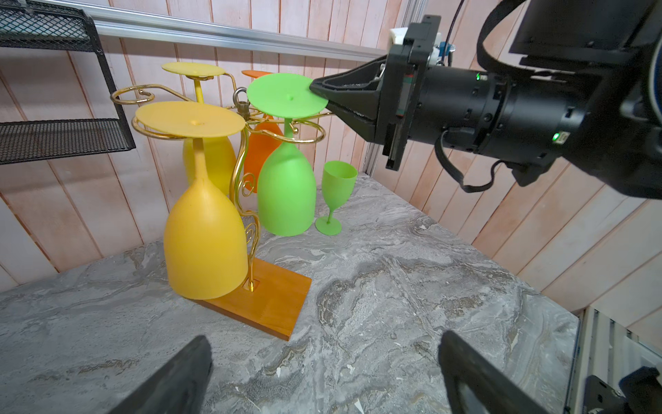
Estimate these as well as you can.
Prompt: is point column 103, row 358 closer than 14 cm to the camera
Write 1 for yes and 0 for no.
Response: 0

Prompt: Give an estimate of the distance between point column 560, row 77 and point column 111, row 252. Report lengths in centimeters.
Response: I'd say 70 cm.

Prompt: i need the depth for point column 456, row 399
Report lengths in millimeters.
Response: Depth: 82 mm.

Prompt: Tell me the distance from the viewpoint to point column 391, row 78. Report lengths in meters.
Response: Close to 0.16 m.

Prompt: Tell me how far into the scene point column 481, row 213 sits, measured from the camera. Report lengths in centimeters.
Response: 69 cm, roughly.

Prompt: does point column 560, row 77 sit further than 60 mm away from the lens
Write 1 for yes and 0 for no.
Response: 1

